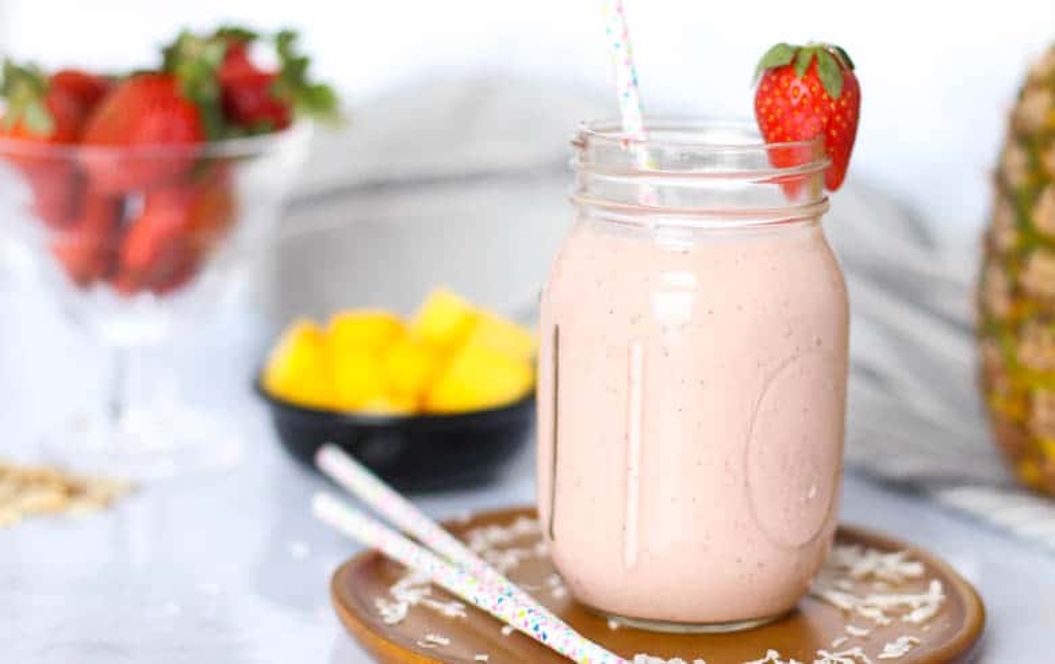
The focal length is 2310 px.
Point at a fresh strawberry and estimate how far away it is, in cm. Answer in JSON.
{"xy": [246, 81], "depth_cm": 76.6}
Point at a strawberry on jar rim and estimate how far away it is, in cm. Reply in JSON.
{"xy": [809, 102], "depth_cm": 54.7}
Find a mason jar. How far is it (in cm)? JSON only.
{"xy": [693, 379], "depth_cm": 55.3}
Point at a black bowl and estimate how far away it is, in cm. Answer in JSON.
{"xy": [409, 440], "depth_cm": 70.3}
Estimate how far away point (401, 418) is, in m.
0.699
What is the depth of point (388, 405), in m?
0.715
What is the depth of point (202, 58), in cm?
75.1
